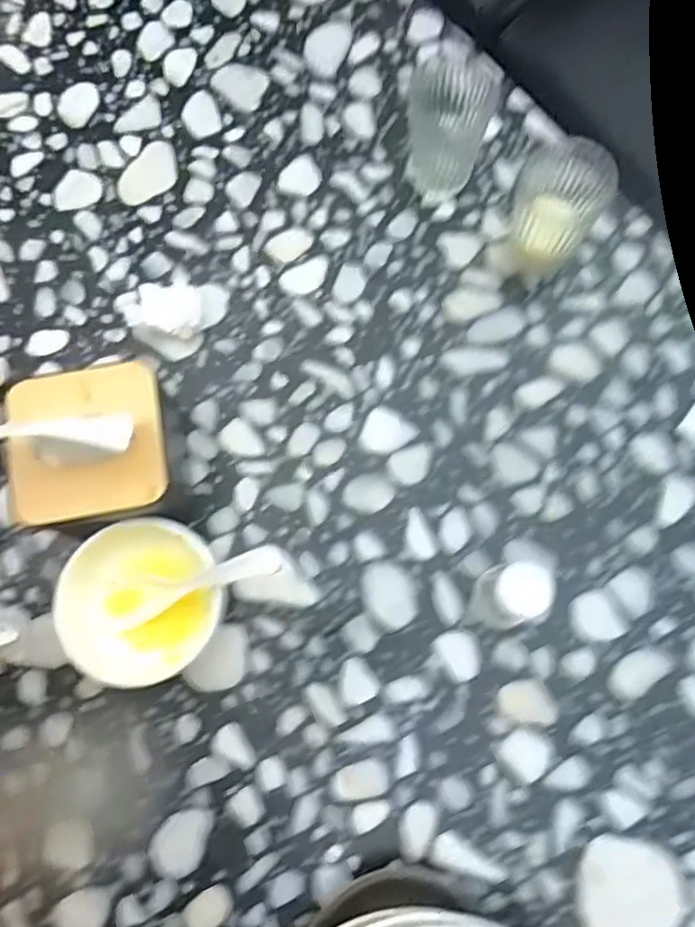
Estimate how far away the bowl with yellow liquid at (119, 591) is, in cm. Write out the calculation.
Edges: (53, 603), (225, 603)
True size: about 12.8 cm
Size in the image = 225 - 53 = 172 px
Focal length: about 660 px
Depth = focal length * true size / size in the image = 660 * 12.8 / 172 = 49.1 cm
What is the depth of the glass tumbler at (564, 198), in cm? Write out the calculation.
Edges: (606, 149), (516, 268)
True size: about 12.1 cm
Size in the image = sqrt((606 - 516)^2 + (268 - 149)^2) = 149 px
Depth = focal length * true size / size in the image = 660 * 12.1 / 149 = 53.6 cm
